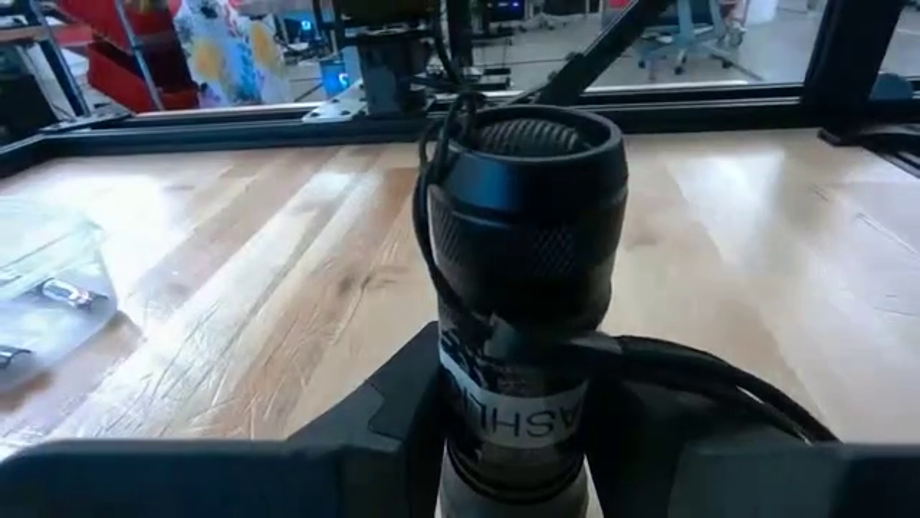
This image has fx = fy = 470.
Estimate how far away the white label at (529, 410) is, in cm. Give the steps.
True span ≈ 2.2 cm
Endpoints: (455, 394), (577, 421)
Span in the image = √((577 − 455)² + (421 − 394)²) = 125 px
Depth = focal length × true span ÷ span in the image = 470 × 2.2 ÷ 125 = 8.3 cm
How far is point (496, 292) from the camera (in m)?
0.068
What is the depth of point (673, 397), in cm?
6.9
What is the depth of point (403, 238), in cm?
29.3
